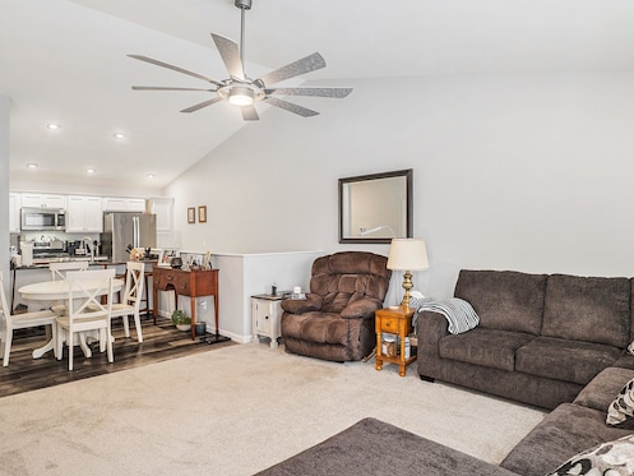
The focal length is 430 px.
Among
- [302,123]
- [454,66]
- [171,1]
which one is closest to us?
[171,1]

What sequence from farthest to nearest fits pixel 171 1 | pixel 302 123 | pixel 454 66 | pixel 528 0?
pixel 302 123 → pixel 454 66 → pixel 171 1 → pixel 528 0

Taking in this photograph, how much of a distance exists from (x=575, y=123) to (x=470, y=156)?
3.06 ft

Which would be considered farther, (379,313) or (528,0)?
(379,313)

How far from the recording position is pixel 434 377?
12.0 feet

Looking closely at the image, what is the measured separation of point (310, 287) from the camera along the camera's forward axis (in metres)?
5.14

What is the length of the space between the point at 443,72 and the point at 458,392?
2.97 meters

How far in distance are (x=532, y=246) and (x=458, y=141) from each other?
1262 millimetres

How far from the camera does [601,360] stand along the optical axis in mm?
2898

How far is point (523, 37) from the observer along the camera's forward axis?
3.10 m

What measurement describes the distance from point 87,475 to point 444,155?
397 cm

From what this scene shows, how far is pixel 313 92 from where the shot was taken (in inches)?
126

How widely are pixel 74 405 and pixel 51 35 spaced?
3284 millimetres

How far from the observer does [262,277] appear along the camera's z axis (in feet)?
17.2

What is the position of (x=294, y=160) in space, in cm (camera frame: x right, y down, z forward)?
(-32, -109, 594)

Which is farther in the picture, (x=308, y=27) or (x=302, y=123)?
(x=302, y=123)

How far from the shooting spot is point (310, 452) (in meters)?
1.57

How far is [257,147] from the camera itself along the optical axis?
21.4 feet

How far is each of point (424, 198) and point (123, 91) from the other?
12.4 feet

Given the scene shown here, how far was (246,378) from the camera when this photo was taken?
3830 millimetres

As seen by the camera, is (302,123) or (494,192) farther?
(302,123)

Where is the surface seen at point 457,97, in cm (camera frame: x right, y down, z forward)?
(143, -143, 436)

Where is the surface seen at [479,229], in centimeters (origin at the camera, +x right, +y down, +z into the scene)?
(159, -9, 424)
